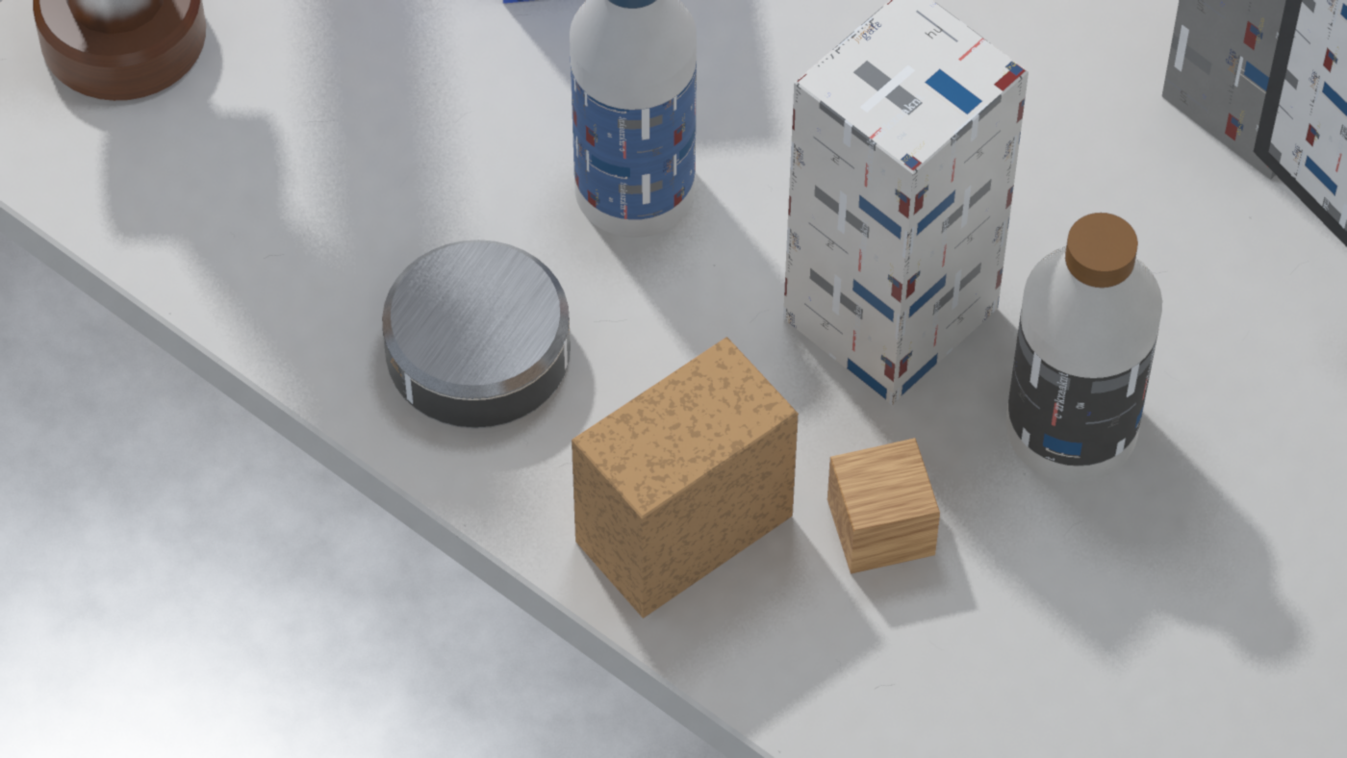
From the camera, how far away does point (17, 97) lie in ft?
6.373

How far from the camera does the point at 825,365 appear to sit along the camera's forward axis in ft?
6.116

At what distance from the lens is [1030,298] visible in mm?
1752

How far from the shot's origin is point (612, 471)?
1.729m

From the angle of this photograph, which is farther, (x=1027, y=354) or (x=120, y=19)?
(x=120, y=19)

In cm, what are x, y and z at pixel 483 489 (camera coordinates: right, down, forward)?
(-8.6, 5.0, 182.9)

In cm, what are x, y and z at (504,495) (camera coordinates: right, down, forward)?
(-7.6, 5.3, 182.8)

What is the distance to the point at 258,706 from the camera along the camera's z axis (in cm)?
272.2

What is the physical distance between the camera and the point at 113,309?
1908 millimetres

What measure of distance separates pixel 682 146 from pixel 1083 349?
0.228 metres

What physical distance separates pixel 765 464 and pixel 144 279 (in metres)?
0.324

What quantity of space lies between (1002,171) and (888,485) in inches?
5.77

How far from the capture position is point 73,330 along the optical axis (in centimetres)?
287.8

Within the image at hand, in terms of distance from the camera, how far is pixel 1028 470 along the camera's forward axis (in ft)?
6.020

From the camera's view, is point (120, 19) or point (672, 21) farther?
point (120, 19)

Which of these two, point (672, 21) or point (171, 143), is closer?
point (672, 21)

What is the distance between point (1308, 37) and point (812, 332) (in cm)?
29.2

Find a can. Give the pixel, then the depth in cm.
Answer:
[476, 334], 183.1 cm

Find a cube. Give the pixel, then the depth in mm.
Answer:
[882, 505], 1780 mm
